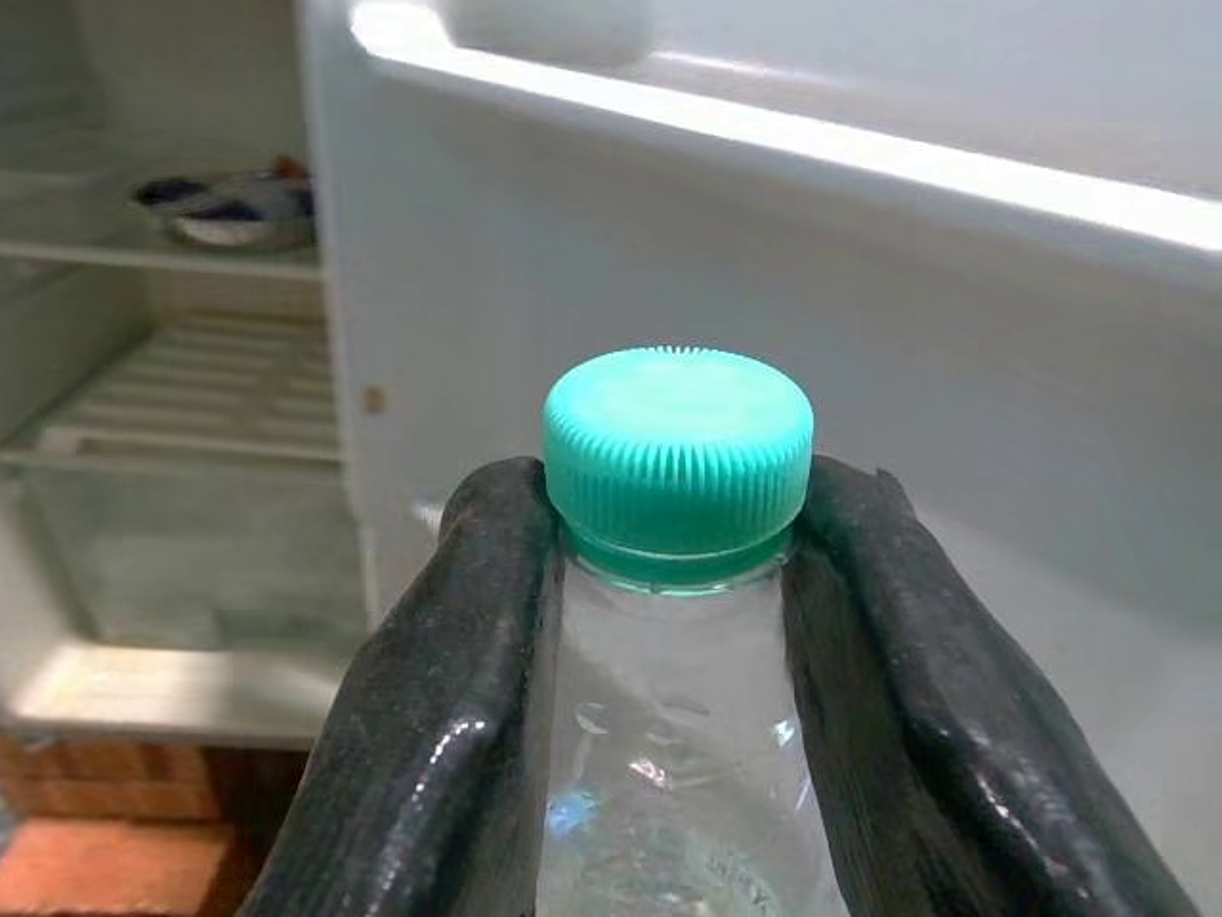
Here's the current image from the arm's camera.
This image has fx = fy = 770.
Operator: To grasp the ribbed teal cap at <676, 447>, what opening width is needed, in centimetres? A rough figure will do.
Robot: 3cm
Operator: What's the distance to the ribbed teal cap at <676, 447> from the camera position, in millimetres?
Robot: 74mm
